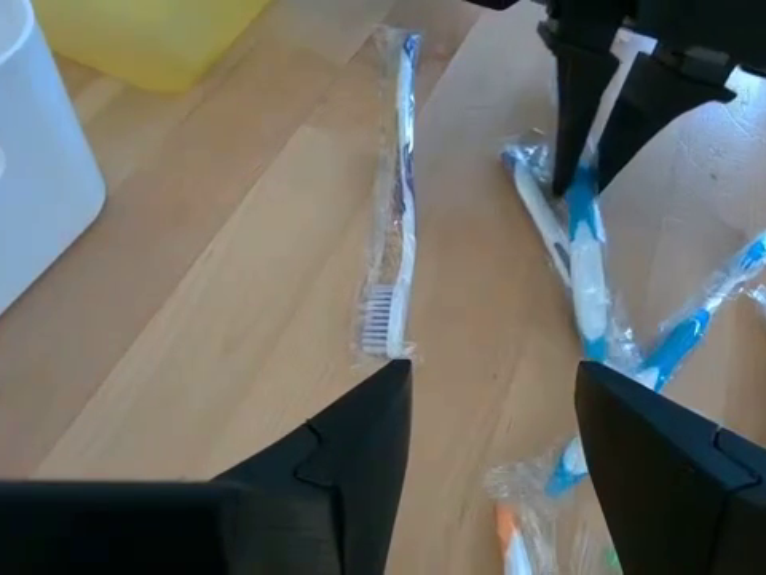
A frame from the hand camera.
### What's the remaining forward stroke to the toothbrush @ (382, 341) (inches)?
Approximately 3.6 inches

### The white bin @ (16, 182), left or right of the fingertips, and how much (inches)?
Left 5.8 inches

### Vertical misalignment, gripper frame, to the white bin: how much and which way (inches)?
Up 1.3 inches

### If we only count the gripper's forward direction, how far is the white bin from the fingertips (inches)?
Approximately 2.7 inches

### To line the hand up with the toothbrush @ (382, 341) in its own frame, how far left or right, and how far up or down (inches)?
Left 1.4 inches, down 1.3 inches

